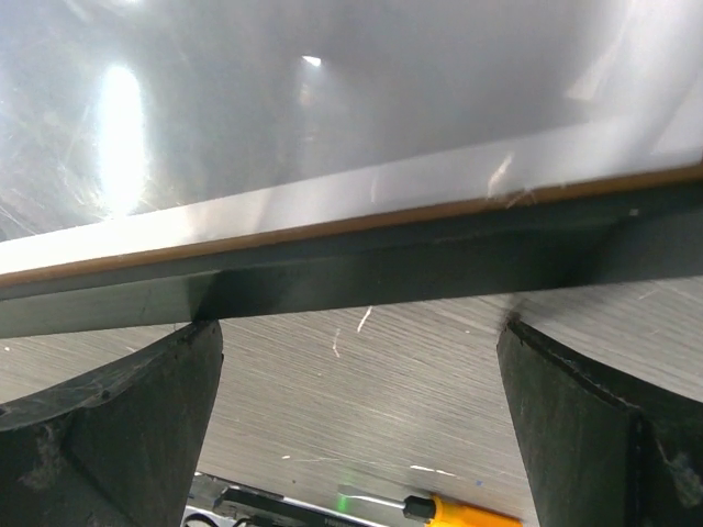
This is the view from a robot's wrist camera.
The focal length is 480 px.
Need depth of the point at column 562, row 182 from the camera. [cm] Around 10 centimetres.
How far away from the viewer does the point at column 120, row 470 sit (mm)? Around 89 millimetres.
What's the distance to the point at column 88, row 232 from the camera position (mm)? Around 143 millimetres.
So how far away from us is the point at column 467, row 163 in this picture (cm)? Around 10 centimetres.
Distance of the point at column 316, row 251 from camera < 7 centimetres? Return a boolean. False
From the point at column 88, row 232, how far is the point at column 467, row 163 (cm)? Around 11 centimetres.
